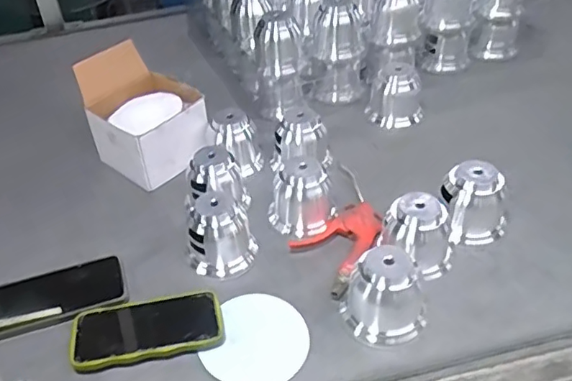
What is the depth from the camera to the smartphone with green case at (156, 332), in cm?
61.4
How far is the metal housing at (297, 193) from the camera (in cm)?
71.7
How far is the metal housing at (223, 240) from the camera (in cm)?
68.4
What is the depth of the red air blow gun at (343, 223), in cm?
70.2
